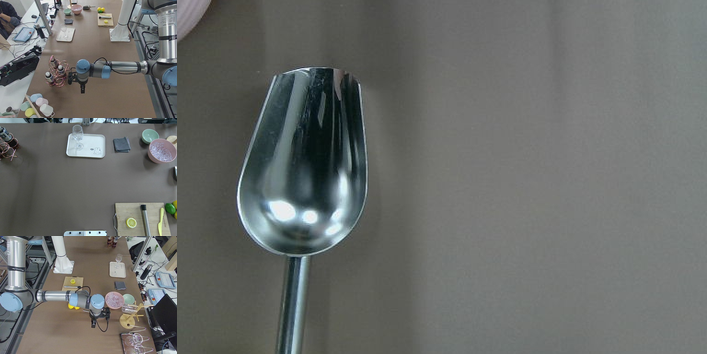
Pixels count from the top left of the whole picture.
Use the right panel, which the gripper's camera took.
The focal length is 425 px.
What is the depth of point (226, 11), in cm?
35.4
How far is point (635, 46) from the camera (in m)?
0.350
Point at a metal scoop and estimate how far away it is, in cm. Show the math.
Position in the image: (302, 175)
Edges: (236, 193), (352, 226)
Apparent size = √((352 − 236)² + (226 − 193)²) = 121 px
Actual size ≈ 9.0 cm
Distance = focal length × actual size / apparent size = 425 × 9.0 / 121 = 31.6 cm
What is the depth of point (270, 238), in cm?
31.5
